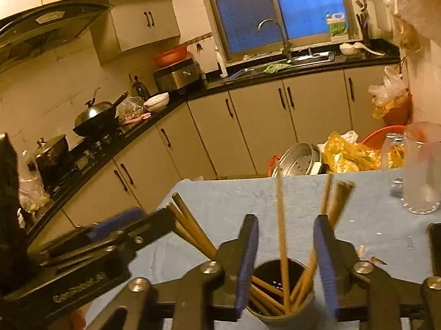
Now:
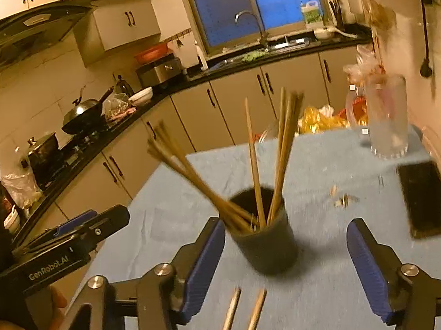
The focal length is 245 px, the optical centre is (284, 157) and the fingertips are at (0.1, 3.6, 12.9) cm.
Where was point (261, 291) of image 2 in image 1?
out of view
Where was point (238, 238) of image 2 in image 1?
[260, 317]
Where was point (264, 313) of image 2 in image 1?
out of view
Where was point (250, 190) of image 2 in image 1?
[275, 261]
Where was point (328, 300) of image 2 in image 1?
out of view
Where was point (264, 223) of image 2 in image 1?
[289, 304]
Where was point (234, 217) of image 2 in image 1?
[258, 295]
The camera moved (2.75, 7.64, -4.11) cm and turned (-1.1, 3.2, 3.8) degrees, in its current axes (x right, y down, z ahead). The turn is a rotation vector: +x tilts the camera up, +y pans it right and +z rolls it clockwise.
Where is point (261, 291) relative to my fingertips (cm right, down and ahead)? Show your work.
Match in image 1: out of view, so can't triangulate
Estimated depth ≈ 28.1 cm
Right of the camera ≈ -3.0 cm
Down from the camera ≈ 17.3 cm
From the fingertips = (right, down, depth) - fingertips = (-3.0, 17.3, 28.1) - (0.1, 3.6, 12.9) = (-3.1, 13.7, 15.2) cm
If I closed now, would that point be between the fingertips? no
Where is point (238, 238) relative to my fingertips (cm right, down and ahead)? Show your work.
Match in image 1: (260, 317)
Lens distortion: too large to triangulate
Estimated depth ≈ 26.1 cm
Right of the camera ≈ -5.2 cm
Down from the camera ≈ 9.1 cm
From the fingertips = (right, down, depth) - fingertips = (-5.2, 9.1, 26.1) - (0.1, 3.6, 12.9) = (-5.3, 5.5, 13.2) cm
If I closed now, would that point be between the fingertips? no
